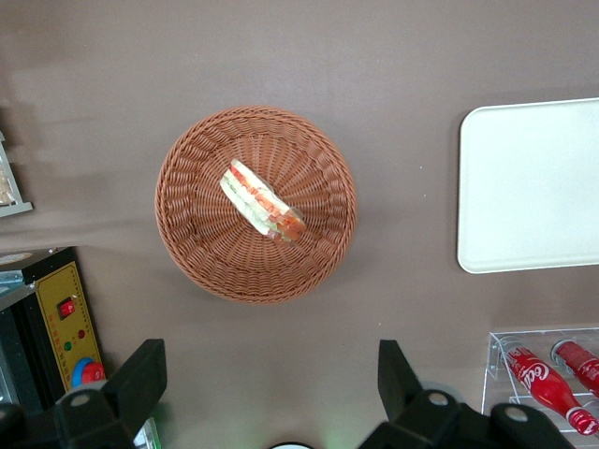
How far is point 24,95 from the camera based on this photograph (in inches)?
21.31

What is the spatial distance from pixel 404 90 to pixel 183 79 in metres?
0.329

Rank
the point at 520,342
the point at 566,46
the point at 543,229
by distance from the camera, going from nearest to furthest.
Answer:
the point at 566,46
the point at 543,229
the point at 520,342

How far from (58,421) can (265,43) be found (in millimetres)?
536

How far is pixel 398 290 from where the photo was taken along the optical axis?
0.618 meters

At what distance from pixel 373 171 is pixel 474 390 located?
17.69 inches

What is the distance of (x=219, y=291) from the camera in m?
0.555

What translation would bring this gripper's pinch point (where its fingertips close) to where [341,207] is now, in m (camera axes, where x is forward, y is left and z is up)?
(0.381, -0.071, 0.086)

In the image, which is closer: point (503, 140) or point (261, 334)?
point (503, 140)

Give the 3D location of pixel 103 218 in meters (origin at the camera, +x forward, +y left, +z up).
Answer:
(0.586, 0.322, 0.018)

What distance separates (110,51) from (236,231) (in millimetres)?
320

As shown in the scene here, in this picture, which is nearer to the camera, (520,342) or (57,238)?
(57,238)

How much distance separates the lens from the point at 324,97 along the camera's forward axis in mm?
543

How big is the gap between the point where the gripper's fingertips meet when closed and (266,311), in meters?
0.474

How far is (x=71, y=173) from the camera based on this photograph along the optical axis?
56.9 centimetres

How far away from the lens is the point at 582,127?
1.808ft

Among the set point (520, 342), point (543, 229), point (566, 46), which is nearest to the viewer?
point (566, 46)

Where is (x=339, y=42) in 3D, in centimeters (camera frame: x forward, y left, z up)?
(52.4, -5.4, 27.1)

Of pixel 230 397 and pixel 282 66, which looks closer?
pixel 282 66

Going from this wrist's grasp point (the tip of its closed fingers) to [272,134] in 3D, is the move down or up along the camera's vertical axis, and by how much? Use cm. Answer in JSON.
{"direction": "up", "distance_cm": 19.4}

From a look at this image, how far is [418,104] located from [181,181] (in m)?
0.375

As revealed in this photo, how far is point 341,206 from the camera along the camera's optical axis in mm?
544

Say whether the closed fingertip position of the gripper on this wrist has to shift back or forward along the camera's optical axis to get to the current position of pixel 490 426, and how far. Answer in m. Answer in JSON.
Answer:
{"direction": "back", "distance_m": 0.066}

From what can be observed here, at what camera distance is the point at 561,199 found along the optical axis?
578 millimetres

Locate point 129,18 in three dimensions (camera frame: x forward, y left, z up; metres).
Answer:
(0.516, 0.247, 0.303)

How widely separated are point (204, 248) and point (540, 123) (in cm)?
55.5

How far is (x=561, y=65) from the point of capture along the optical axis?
0.532 meters
